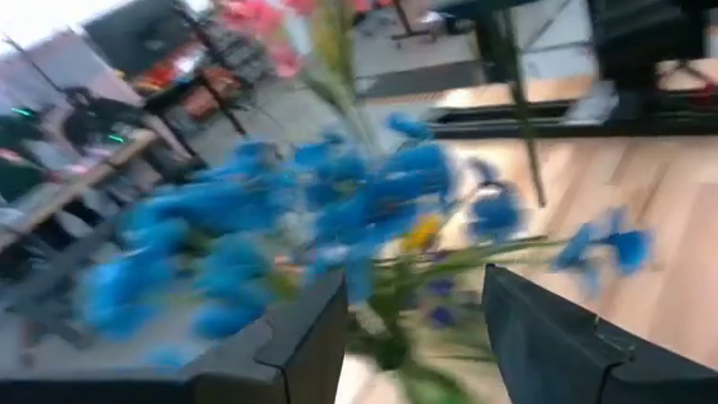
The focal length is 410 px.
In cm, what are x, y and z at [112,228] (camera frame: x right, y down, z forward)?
(-161.4, 17.5, 275.2)

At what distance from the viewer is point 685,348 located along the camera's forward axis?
0.994 ft

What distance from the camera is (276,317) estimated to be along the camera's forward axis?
0.07 meters

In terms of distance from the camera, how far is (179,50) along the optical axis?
3133mm

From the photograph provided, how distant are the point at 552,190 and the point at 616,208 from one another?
3.28 inches

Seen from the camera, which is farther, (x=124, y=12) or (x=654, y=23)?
(x=124, y=12)

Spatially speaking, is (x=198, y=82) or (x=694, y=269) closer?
(x=694, y=269)

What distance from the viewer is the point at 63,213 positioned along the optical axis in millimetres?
2730

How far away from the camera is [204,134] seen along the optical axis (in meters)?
4.79

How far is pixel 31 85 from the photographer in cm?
309.8

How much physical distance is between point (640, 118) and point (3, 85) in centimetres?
386.2

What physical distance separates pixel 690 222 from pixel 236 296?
1.412ft

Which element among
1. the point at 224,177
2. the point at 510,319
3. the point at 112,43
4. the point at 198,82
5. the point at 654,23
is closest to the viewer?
the point at 510,319

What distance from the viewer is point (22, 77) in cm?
306.7

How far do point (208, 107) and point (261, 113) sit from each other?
747mm

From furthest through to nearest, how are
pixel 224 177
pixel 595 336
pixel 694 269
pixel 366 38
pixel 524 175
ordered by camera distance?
pixel 366 38
pixel 524 175
pixel 694 269
pixel 224 177
pixel 595 336

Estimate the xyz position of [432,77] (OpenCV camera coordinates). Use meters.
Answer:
(0.609, -1.021, 3.375)

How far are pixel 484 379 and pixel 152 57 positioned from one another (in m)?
3.31

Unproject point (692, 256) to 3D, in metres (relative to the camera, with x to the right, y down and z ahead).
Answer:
(0.305, 0.050, 0.356)

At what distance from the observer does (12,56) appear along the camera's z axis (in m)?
3.06

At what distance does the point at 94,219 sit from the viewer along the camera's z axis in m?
2.83

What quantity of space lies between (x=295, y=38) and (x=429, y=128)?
45.4 centimetres
